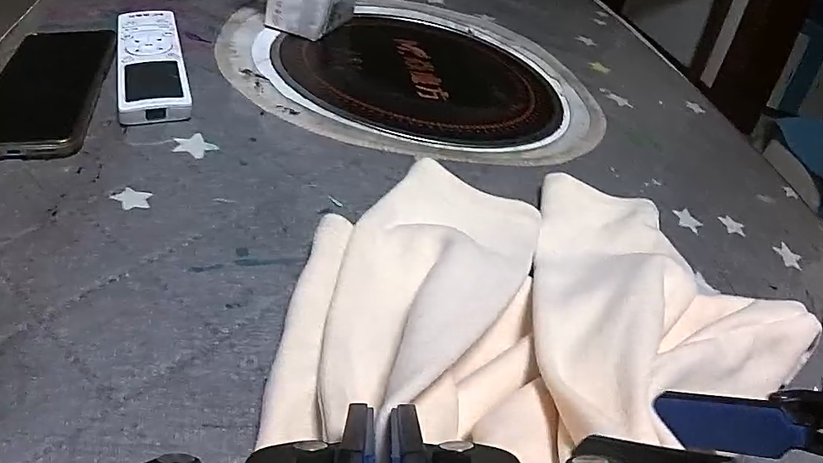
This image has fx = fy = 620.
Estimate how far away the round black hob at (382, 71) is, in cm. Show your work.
Actual span ≈ 23.5 cm
Edges: (274, 44), (563, 117)
Span in the image = √((563 − 274)² + (117 − 44)²) = 298 px
Distance = focal length × actual span / span in the image = 620 × 23.5 / 298 = 48.9 cm
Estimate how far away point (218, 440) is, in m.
0.204
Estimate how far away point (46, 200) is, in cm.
27.6
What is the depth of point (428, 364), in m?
0.212
